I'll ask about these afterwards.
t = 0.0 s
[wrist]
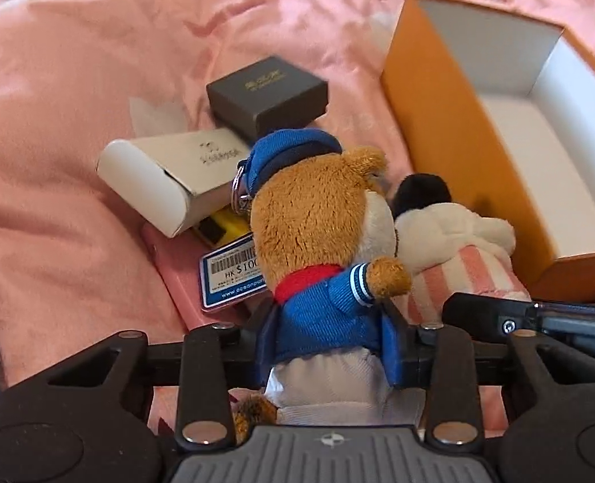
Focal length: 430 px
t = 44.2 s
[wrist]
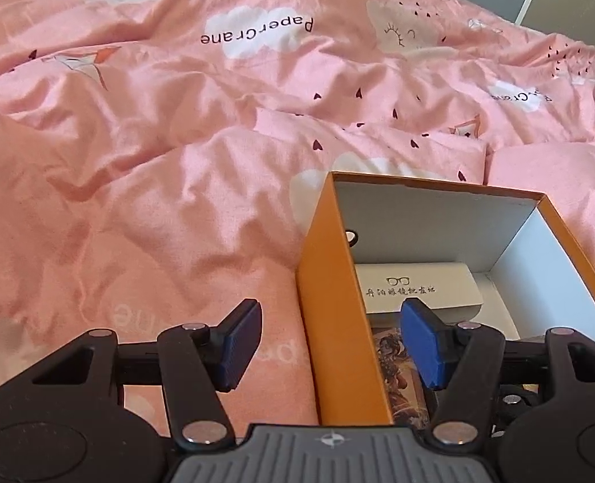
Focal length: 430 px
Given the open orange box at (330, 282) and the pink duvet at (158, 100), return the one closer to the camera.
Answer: open orange box
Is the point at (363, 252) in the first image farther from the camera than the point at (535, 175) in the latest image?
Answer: no
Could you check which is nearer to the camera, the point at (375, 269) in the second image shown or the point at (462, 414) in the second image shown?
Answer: point at (462, 414) in the second image shown
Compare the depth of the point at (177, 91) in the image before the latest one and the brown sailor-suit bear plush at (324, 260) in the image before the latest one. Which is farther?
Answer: point at (177, 91) in the image before the latest one
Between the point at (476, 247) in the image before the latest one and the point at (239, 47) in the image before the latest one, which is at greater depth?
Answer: point at (239, 47) in the image before the latest one
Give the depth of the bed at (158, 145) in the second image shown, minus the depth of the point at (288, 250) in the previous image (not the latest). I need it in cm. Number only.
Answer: 24.8
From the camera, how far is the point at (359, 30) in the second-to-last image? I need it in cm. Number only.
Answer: 43.0
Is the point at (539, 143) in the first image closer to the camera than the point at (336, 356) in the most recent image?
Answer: no
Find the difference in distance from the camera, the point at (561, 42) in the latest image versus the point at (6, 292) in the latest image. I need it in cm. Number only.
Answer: 74.9
